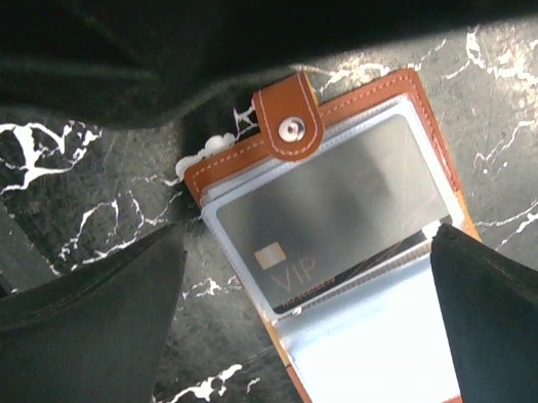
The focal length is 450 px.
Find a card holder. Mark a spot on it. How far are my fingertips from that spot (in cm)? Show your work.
Where the fingertips would meet: pixel (306, 232), depth ≈ 14.9 cm
Card holder: pixel (303, 194), depth ≈ 17.9 cm
Ahead = object depth − fingertip depth = 17.9 − 14.9 = 3.0 cm
Right of the fingertips ≈ -0.2 cm
Down from the fingertips ≈ -1.2 cm
Straight-line distance = √(ahead² + right² + down²) = √(3.0² + (-0.2)² + (-1.2)²) = 3.2 cm
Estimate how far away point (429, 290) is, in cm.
19.4
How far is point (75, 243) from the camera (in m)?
0.189
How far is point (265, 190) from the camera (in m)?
0.178
